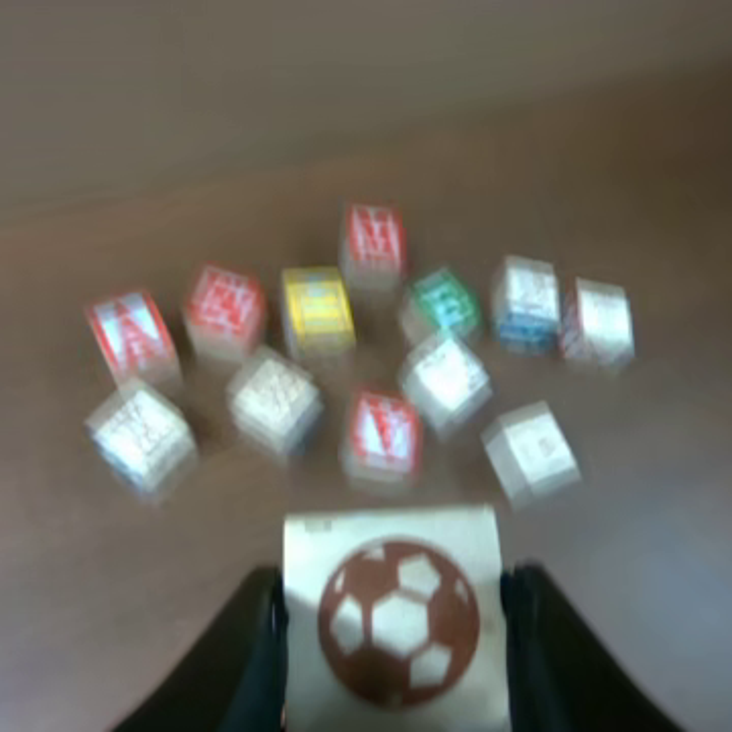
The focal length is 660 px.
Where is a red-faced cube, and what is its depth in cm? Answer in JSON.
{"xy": [224, 306], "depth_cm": 32.8}
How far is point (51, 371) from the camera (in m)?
0.33
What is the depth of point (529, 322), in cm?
37.1
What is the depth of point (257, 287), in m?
0.37
